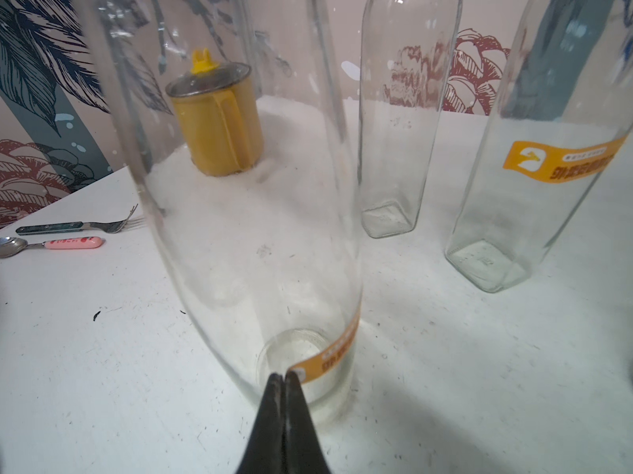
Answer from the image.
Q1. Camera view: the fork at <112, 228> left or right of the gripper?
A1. left

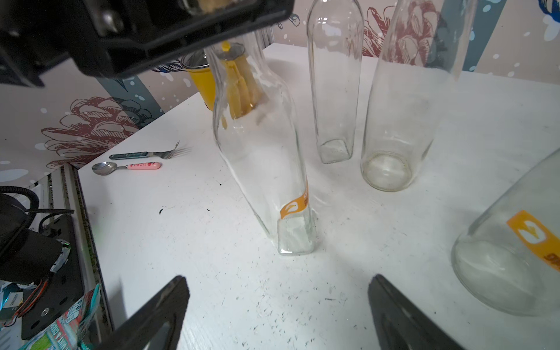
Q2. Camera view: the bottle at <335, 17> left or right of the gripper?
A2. right

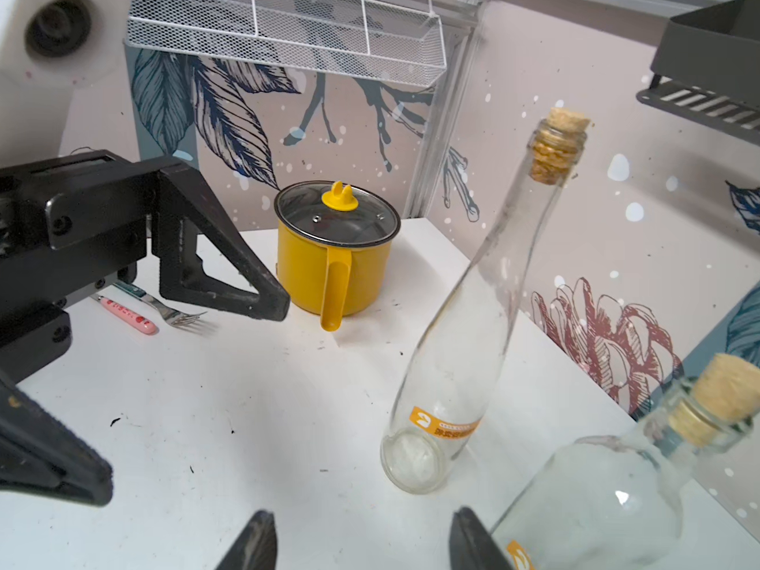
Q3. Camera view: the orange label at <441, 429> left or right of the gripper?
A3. right

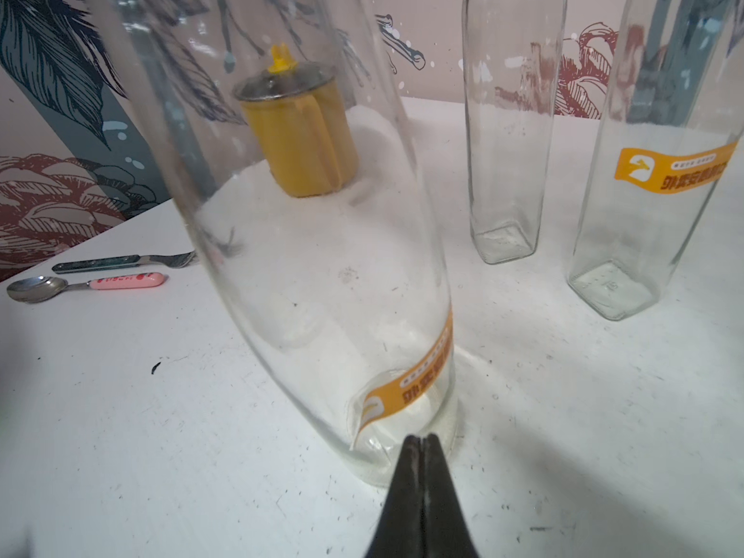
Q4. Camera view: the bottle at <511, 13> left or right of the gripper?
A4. right

